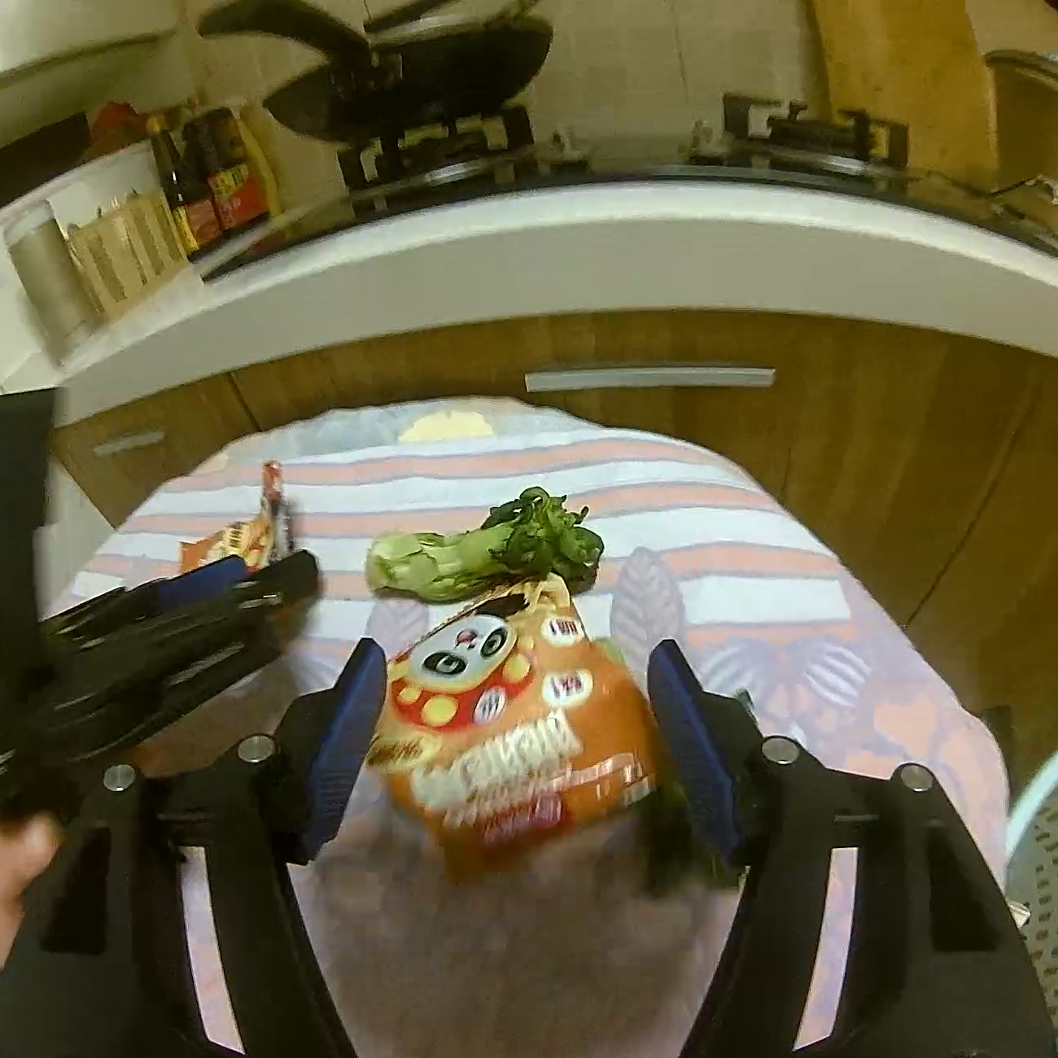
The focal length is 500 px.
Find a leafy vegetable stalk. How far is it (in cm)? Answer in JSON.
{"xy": [482, 555], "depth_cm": 18.7}
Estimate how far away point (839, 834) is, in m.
0.060
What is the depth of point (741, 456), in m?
0.305
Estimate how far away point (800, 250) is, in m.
0.186
